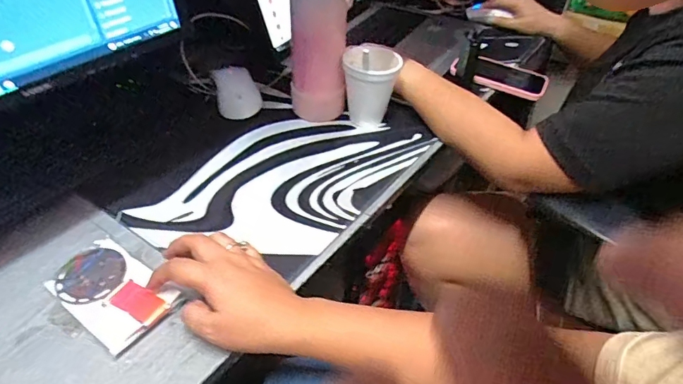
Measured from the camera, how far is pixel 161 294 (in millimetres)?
417

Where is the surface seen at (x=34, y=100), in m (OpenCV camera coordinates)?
(-0.355, -0.106, 0.531)

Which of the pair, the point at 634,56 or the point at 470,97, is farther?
the point at 470,97

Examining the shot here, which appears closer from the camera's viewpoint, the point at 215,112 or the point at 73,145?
the point at 73,145

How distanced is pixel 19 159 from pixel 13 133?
0.101 feet

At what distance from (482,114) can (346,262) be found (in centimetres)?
34.8

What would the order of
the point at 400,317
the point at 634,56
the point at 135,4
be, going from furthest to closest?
the point at 135,4
the point at 634,56
the point at 400,317

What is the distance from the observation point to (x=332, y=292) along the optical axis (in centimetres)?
79.9

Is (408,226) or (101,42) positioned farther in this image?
(408,226)

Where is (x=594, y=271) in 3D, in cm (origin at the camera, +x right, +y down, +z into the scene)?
(39.1, 12.3, 70.9)

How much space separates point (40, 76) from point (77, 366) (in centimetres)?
34.6

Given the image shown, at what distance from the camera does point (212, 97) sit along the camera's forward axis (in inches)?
27.04

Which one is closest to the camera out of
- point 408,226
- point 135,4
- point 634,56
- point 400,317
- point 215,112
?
point 400,317

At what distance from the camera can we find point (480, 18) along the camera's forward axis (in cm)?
92.5

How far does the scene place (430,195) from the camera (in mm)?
793

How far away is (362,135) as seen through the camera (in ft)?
2.051

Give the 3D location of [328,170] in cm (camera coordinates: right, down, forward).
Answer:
(-1.6, -2.7, 57.7)

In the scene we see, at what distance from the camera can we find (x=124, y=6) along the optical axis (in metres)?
0.582

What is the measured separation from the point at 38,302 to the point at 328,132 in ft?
1.247

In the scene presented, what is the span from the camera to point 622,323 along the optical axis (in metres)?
0.730

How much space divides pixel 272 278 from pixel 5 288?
0.254 metres

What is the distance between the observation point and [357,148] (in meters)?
0.610

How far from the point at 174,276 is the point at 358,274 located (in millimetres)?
458
